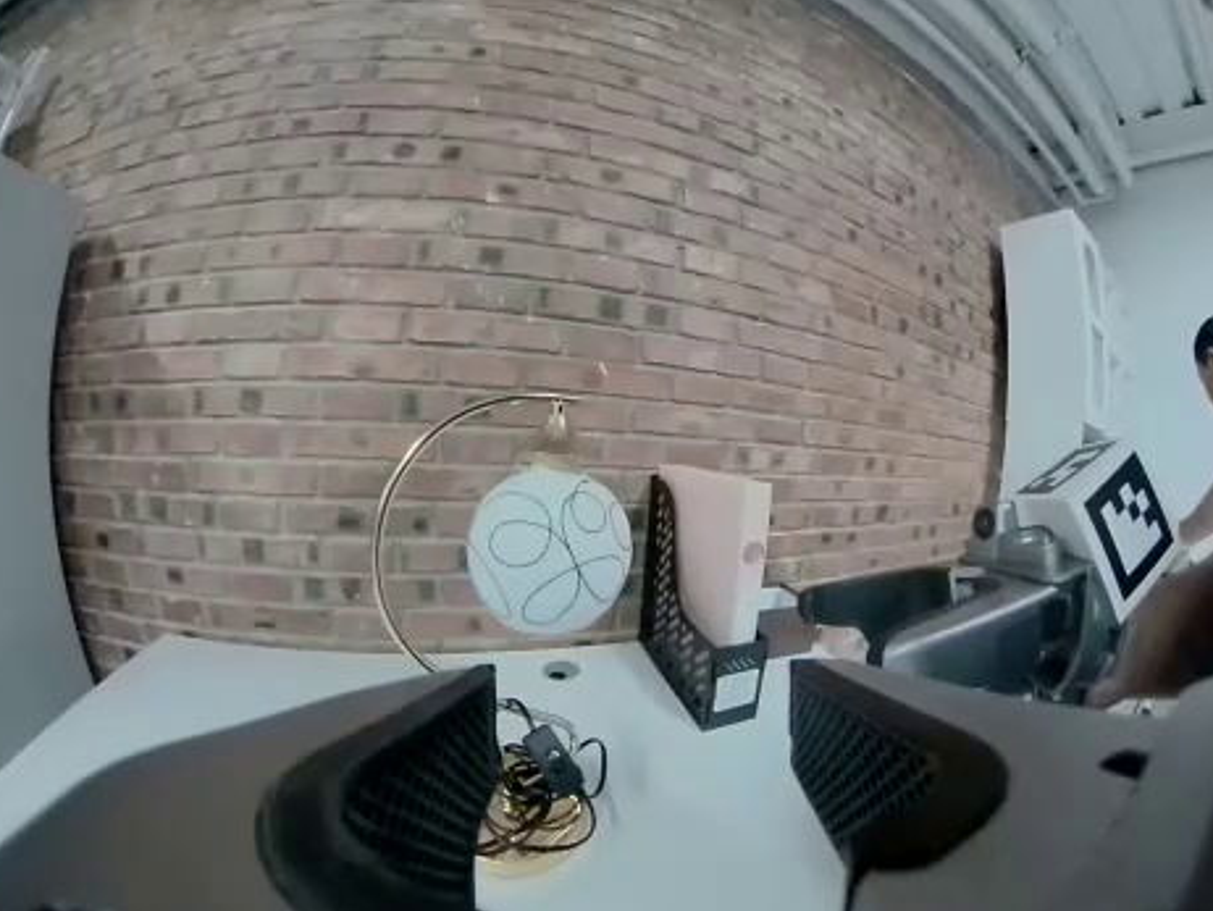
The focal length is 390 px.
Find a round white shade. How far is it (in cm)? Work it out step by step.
Position in the image: (547, 536)
Edges: (550, 468), (550, 634)
Size in the image = 634 − 468 = 166 px
Real size ≈ 11.9 cm
Depth = focal length × real size ÷ size in the image = 390 × 11.9 ÷ 166 = 28.0 cm
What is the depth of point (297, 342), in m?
0.465
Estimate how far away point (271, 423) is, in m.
0.467
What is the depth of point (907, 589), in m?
0.205
